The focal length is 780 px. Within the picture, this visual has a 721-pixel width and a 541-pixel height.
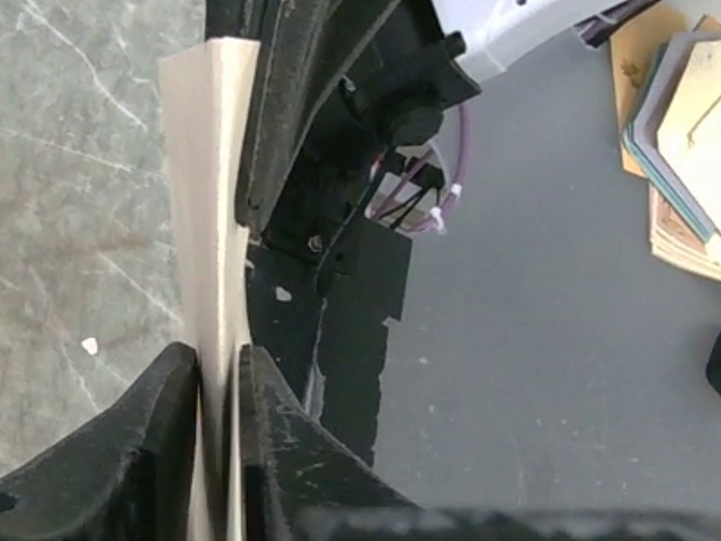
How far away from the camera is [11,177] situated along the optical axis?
1.419 feet

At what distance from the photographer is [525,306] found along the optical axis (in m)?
0.620

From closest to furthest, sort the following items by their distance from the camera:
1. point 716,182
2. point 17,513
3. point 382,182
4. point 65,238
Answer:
point 17,513, point 65,238, point 382,182, point 716,182

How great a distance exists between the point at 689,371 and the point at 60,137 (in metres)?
0.547

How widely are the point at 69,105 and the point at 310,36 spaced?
39.2cm

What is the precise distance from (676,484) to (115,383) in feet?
1.487

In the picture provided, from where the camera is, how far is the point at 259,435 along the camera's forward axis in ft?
0.313

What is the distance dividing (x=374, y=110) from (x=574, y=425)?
0.294 metres

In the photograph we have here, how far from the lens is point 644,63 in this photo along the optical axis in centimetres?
81.2

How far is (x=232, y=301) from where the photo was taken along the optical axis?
12.9 centimetres

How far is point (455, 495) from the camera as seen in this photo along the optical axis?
527 mm

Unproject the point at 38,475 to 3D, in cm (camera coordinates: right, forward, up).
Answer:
(-3.5, 8.1, -2.2)

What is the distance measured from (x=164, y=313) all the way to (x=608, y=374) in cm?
36.8

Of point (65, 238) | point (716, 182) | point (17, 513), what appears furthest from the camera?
point (716, 182)

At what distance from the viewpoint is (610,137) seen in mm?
751

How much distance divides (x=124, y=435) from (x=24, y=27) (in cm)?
45.4

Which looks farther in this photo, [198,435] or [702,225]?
[702,225]

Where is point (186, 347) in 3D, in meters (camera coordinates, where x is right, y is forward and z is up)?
(-0.031, 0.134, -0.014)

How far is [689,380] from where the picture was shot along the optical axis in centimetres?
69.7

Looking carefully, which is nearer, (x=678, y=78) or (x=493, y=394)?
(x=493, y=394)

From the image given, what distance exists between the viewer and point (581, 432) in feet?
1.998

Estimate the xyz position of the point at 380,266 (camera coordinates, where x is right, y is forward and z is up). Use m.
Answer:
(0.012, 0.554, 0.003)
